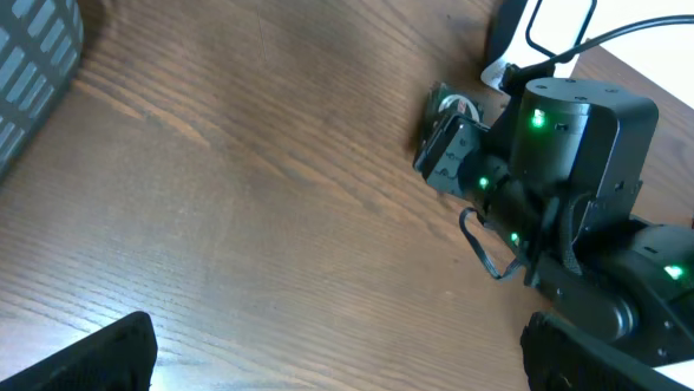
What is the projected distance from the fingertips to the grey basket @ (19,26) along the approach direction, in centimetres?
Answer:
Still 14.9 centimetres.
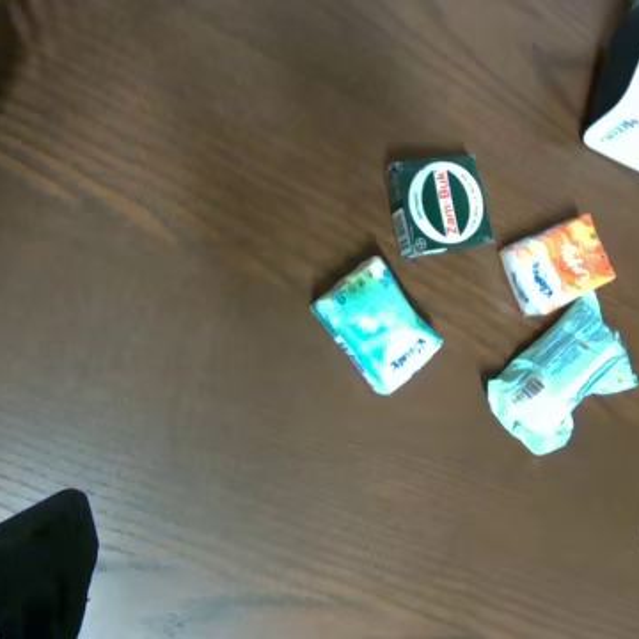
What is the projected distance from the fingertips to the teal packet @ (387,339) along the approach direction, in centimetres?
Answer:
Still 24.7 centimetres.
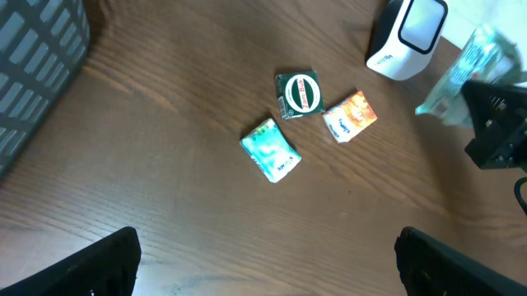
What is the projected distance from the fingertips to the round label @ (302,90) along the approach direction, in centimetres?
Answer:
Still 32.0 centimetres.
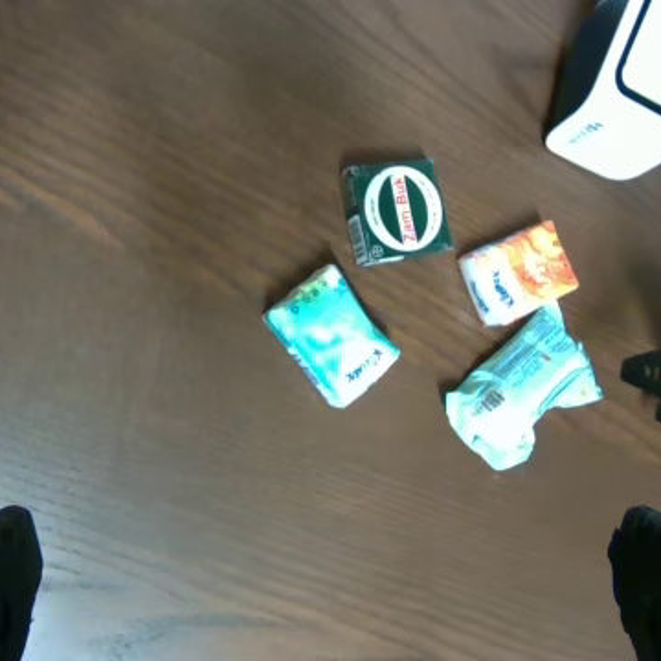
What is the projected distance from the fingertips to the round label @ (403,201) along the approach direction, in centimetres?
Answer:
Still 32.0 centimetres.
